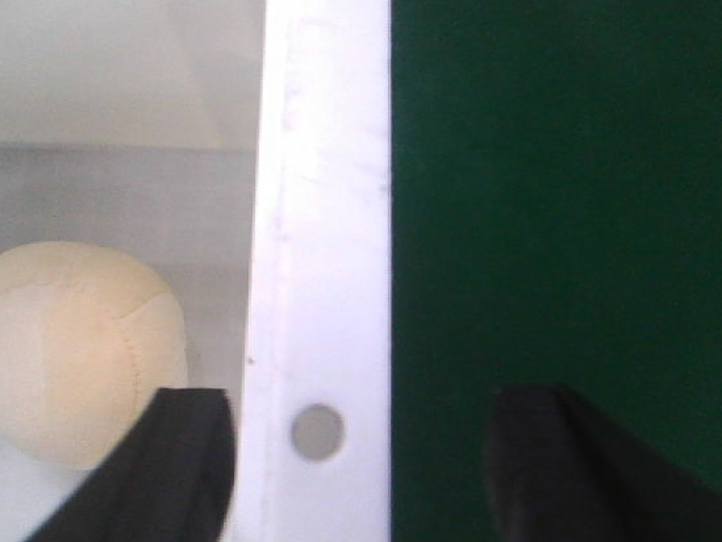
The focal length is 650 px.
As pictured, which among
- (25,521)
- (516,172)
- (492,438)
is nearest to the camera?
(492,438)

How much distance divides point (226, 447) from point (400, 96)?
0.866ft

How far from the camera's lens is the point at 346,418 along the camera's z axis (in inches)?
4.20

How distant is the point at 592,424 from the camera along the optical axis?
9.8 cm

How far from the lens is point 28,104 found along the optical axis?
28.5cm

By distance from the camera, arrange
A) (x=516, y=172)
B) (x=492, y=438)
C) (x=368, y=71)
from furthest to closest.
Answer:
(x=516, y=172) > (x=368, y=71) > (x=492, y=438)

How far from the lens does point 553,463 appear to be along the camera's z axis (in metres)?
0.091

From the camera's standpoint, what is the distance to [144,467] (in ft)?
0.294

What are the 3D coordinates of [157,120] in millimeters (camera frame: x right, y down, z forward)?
(-93, -69, 297)

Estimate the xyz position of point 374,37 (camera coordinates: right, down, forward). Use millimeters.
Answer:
(3, -48, 133)

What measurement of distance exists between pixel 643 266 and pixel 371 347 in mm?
244

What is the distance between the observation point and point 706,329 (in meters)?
0.309

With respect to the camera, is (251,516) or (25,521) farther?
(25,521)

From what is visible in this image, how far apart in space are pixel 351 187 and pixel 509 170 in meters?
0.217

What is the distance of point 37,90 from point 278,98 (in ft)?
0.604

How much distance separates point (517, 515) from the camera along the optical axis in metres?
0.090

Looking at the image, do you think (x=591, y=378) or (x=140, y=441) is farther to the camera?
(x=591, y=378)

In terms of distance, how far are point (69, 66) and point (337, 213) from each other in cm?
18.2

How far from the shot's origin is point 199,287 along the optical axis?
303 millimetres

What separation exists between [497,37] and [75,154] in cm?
22.5

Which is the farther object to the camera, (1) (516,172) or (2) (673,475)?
(1) (516,172)

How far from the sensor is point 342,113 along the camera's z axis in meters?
0.130

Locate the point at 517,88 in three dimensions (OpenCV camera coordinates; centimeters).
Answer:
(8.1, -9.5, 33.8)
